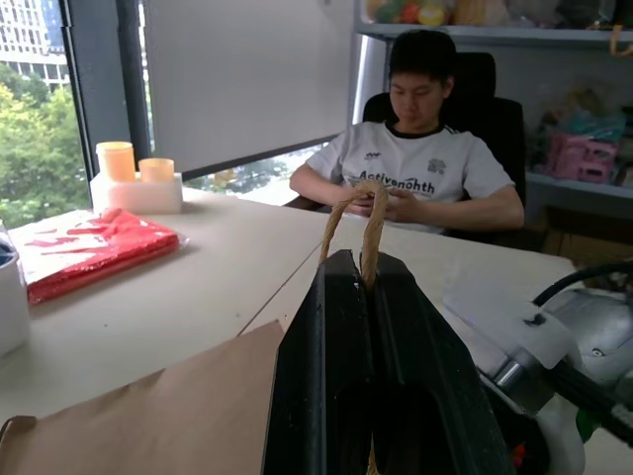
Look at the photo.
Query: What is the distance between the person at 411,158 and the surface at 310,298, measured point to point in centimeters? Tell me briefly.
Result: A string stretched from the person at 411,158 to the surface at 310,298 would measure 104.0 cm.
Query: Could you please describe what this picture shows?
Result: A black gripper holds a loop of brown twisted cord above a white table, while a person in a white shirt sits on the far side near windows and shelves.
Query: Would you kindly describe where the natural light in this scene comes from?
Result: Windows in the background
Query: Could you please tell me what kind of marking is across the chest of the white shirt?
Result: Dark printed lettering
